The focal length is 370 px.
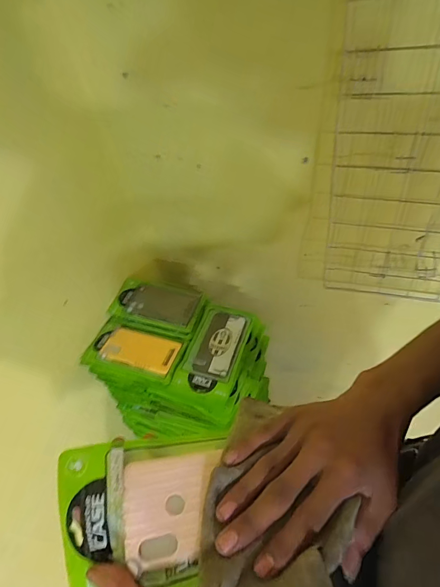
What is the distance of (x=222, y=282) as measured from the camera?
1014 millimetres

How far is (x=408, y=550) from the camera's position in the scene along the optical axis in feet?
1.142

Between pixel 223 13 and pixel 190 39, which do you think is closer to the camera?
pixel 223 13

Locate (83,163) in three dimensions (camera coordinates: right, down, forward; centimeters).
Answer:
(-30.1, -28.5, 81.3)

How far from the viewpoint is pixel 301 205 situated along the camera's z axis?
74.7 centimetres

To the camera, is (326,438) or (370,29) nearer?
(326,438)

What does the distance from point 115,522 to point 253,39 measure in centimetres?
63.4

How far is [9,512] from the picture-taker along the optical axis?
0.625 meters

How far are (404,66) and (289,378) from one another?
923 mm

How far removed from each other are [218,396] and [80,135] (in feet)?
1.964

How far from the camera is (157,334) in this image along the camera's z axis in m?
0.819

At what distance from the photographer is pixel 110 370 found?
0.784m

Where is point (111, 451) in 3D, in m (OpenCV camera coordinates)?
(-0.090, 0.131, 0.307)

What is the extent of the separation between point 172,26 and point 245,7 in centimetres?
17.3

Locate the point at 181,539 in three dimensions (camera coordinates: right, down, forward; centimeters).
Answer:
(-2.8, 17.9, 26.9)

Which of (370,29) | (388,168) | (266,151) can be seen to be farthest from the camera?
(266,151)

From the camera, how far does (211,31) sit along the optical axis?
0.578 metres

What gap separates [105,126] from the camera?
0.751m

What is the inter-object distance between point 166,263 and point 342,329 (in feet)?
1.691

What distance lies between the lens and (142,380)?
77.3 cm

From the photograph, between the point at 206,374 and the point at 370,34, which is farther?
the point at 206,374

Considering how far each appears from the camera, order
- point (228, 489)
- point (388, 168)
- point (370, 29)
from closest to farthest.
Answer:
point (228, 489)
point (370, 29)
point (388, 168)

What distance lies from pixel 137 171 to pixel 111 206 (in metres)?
0.120
